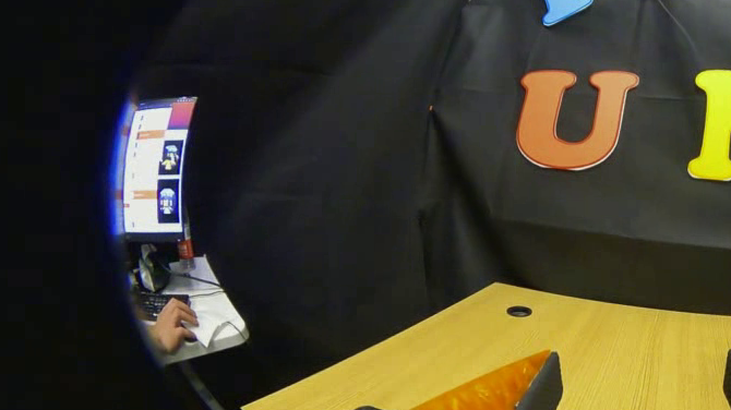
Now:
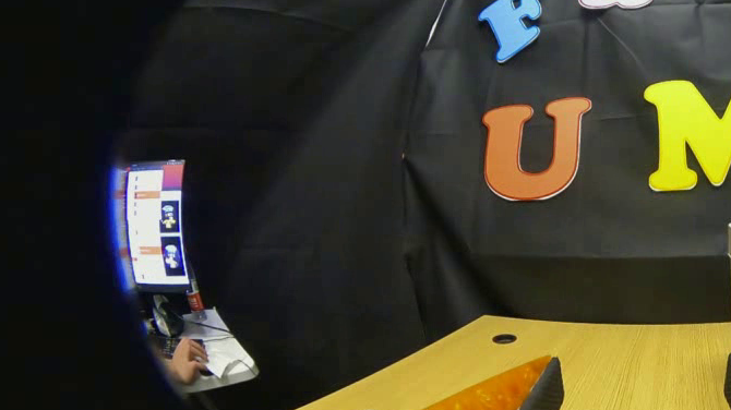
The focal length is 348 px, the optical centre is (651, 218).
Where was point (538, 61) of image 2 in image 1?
[587, 30]
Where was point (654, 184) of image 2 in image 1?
[692, 171]
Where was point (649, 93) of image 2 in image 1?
[701, 79]
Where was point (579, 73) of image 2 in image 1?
[630, 48]
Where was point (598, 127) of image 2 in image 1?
[642, 104]
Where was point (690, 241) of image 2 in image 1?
[719, 232]
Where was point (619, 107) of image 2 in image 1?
[666, 88]
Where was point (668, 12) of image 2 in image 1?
[728, 1]
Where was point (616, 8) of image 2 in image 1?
out of view
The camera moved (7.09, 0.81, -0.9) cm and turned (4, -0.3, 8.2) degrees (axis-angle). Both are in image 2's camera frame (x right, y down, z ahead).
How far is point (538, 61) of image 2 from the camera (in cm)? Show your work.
Match in image 1: (587, 30)
Lens distortion: too large to triangulate
Depth ~ 78.4 cm
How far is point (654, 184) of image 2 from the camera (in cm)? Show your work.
Match in image 1: (692, 171)
Lens distortion: small
Corrected for the turn = (692, 171) rotated by (-4, 0.3, -8.2) degrees = (688, 190)
Shift in x = 688 - 654 = 34 px
Pixels from centre = 688 - 651 = 37 px
Depth = (focal length * move right - pixels from centre * move ahead) / shift = (348 * 7.09 - 37 * (-0.9)) / 34 = (2467.32 - (-33.3)) / 34 = 2500.62 / 34 = 73.5 cm
